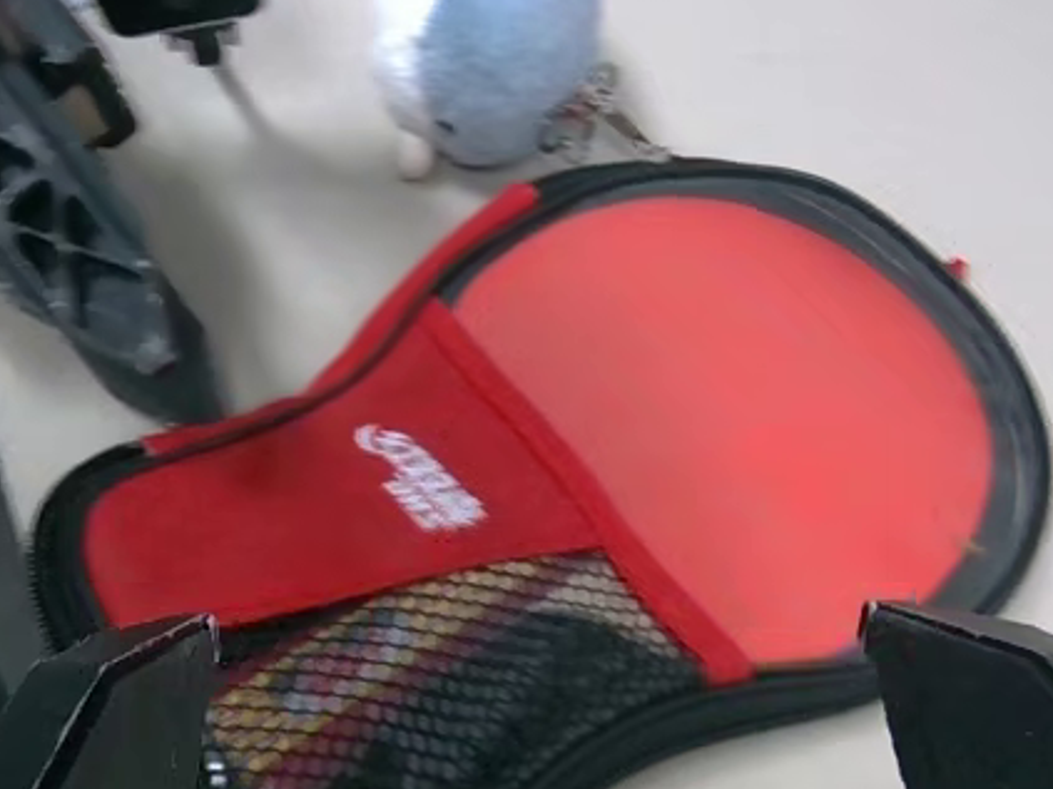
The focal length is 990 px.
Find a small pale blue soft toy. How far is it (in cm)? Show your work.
Pixel: (484, 26)
Edge pixels: (377, 62), (596, 62)
Span in the image = 596 − 377 = 219 px
Real span ≈ 6.6 cm
Distance from the camera = focal length × real span ÷ span in the image = 990 × 6.6 ÷ 219 = 29.8 cm
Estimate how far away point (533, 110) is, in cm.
29.5
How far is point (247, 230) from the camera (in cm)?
28.7
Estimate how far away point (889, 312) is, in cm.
29.6
